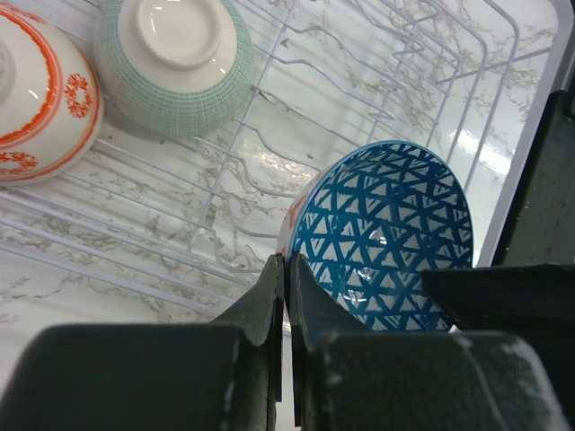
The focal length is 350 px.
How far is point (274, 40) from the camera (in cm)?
30.8
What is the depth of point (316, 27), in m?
0.32
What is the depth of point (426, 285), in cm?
20.0
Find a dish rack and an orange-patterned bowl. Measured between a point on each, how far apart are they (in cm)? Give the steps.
Dish rack: pixel (164, 219), depth ≈ 28.3 cm
Orange-patterned bowl: pixel (50, 94), depth ≈ 20.1 cm
Difference in the image plane ≈ 8.1 cm
Depth difference = 28.3 − 20.1 = 8.2 cm
Total distance = √(difference in the image plane² + depth difference²) = √(8.1² + 8.2²) = 11.5 cm
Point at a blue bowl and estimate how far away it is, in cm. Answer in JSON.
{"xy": [384, 217], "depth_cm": 21.5}
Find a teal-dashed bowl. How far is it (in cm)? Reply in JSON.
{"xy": [171, 112], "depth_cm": 23.1}
